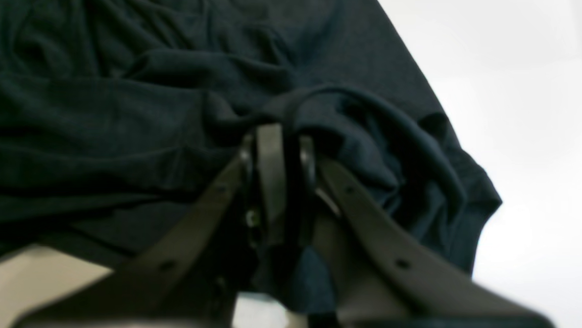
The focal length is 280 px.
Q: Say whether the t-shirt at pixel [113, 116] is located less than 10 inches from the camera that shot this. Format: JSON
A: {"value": true}
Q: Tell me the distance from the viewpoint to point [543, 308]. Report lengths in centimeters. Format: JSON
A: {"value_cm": 18.0}
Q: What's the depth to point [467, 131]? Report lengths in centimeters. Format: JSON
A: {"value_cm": 21.3}
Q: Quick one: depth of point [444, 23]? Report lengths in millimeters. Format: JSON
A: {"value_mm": 241}
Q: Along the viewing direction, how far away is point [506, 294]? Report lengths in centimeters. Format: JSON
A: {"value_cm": 18.3}
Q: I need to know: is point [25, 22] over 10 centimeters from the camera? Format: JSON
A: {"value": true}
